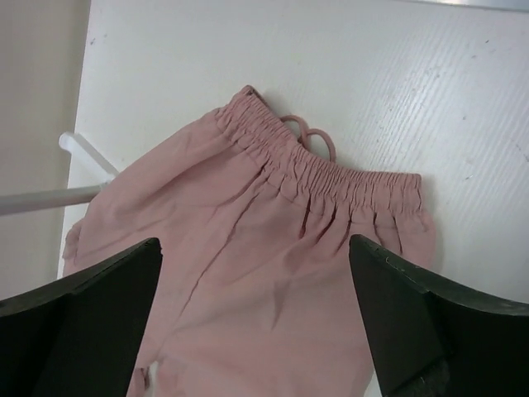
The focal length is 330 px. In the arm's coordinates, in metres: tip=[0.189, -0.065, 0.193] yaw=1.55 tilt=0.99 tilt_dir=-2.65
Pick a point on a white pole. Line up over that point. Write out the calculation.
White pole: pixel (50, 198)
Spot straight below the gripper: (376, 213)
Gap right in the picture ≈ -0.377 m
Gap up in the picture ≈ 0.012 m
Picture right, in the arm's axes = (cos(yaw), sin(yaw)) = (cos(1.55), sin(1.55)) = (0.021, 1.000)
Picture up, in the arm's axes = (-sin(yaw), cos(yaw)) = (-1.000, 0.021)
Move = gap right × picture right + gap up × picture up = -0.377 × (0.021, 1.000) + 0.012 × (-1.000, 0.021) = (-0.020, -0.377) m
New position = tip + move = (0.189, -0.065) + (-0.020, -0.377) = (0.169, -0.442) m
Length of the move = √((-0.020)² + (-0.377)²) = 0.378 m
Lined up before the move (within 0.02 m)? 0.378 ≥ 0.02, so no
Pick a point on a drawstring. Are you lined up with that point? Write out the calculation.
Drawstring: pixel (310, 131)
Spot straight below the gripper: (376, 213)
Gap right in the picture ≈ -0.066 m
Gap up in the picture ≈ 0.076 m
Picture right, in the arm's axes = (cos(yaw), sin(yaw)) = (cos(1.55), sin(1.55)) = (0.021, 1.000)
Picture up, in the arm's axes = (-sin(yaw), cos(yaw)) = (-1.000, 0.021)
Move = gap right × picture right + gap up × picture up = -0.066 × (0.021, 1.000) + 0.076 × (-1.000, 0.021) = (-0.077, -0.064) m
New position = tip + move = (0.189, -0.065) + (-0.077, -0.064) = (0.112, -0.129) m
Length of the move = √((-0.077)² + (-0.064)²) = 0.100 m
Lined up (within 0.02 m)? 0.100 ≥ 0.02, so no
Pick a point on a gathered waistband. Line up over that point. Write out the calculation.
Gathered waistband: pixel (331, 170)
Spot straight below the gripper: (376, 213)
Gap right in the picture ≈ -0.039 m
Gap up in the picture ≈ 0.037 m
Picture right, in the arm's axes = (cos(yaw), sin(yaw)) = (cos(1.55), sin(1.55)) = (0.021, 1.000)
Picture up, in the arm's axes = (-sin(yaw), cos(yaw)) = (-1.000, 0.021)
Move = gap right × picture right + gap up × picture up = -0.039 × (0.021, 1.000) + 0.037 × (-1.000, 0.021) = (-0.038, -0.038) m
New position = tip + move = (0.189, -0.065) + (-0.038, -0.038) = (0.151, -0.103) m
Length of the move = √((-0.038)² + (-0.038)²) = 0.054 m
Lined up before the move (within 0.02 m)? 0.054 ≥ 0.02, so no
